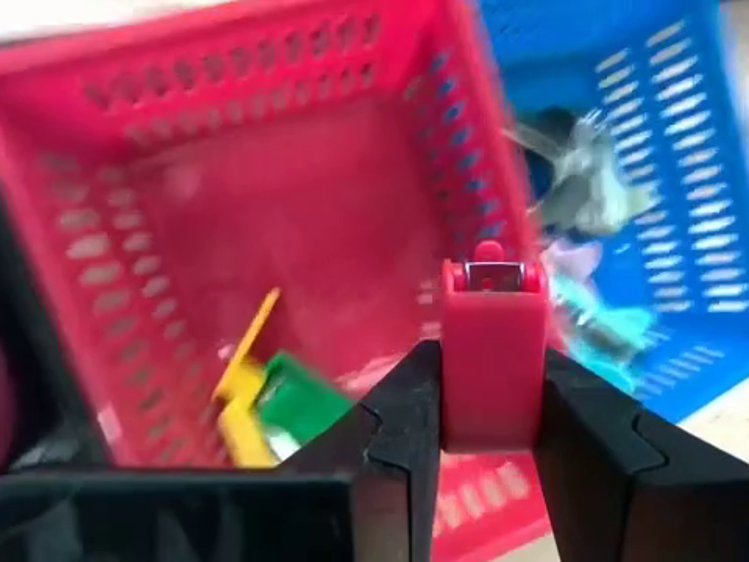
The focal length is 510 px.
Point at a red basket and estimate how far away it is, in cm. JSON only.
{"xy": [239, 149], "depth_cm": 16.5}
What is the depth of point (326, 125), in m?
0.17
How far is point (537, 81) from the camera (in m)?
0.21
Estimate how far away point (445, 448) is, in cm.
8.9
